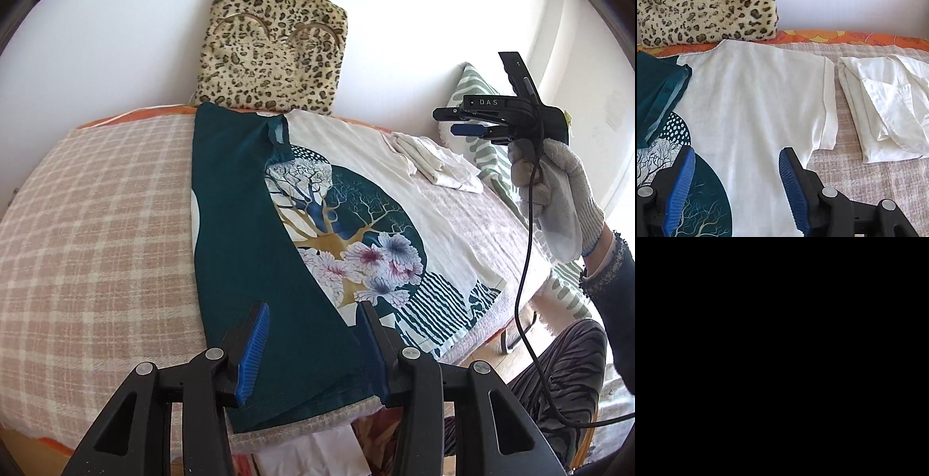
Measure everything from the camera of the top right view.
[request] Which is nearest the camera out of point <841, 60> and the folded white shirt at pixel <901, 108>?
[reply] That's the folded white shirt at pixel <901, 108>.
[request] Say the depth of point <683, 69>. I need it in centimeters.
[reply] It's about 36.6 cm away.
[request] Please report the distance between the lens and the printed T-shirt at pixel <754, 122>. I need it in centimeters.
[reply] Approximately 31.3 cm.
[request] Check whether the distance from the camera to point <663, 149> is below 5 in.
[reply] No.
